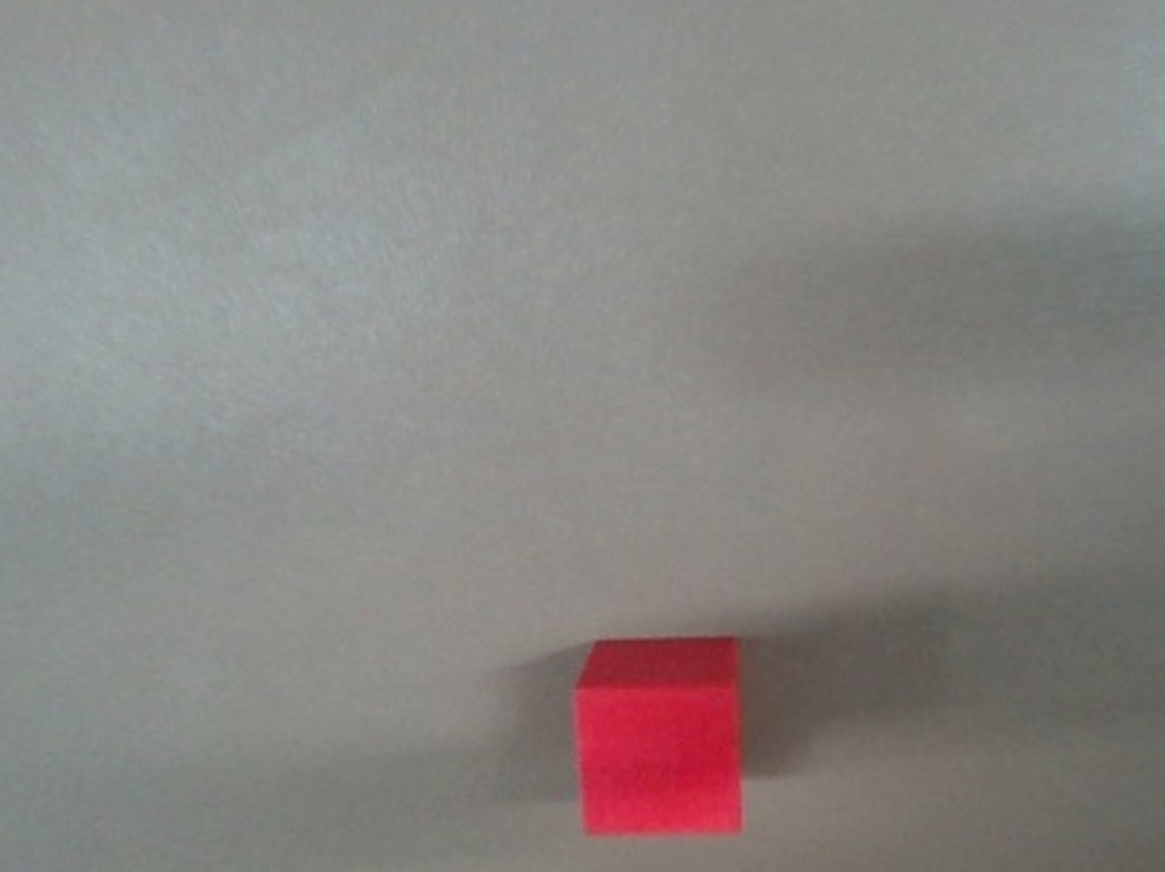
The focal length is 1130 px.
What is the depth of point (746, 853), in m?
0.279
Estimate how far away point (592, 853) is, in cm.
28.1
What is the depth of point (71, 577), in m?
0.270
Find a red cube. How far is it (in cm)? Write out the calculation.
Pixel: (656, 699)
Edges: (578, 735), (737, 735)
Apparent span = 737 − 578 = 159 px
Physical span ≈ 3.3 cm
Depth = focal length × physical span ÷ apparent span = 1130 × 3.3 ÷ 159 = 23.5 cm
